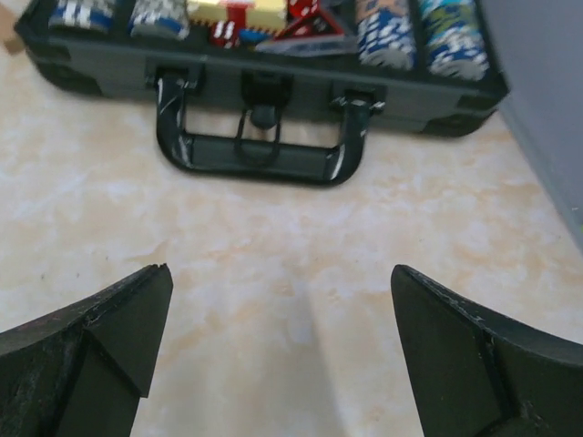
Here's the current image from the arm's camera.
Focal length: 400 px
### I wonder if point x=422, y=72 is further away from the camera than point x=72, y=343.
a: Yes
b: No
a

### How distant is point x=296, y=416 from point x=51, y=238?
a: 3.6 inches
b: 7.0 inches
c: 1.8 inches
b

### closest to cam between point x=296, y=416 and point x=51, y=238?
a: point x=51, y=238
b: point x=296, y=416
b

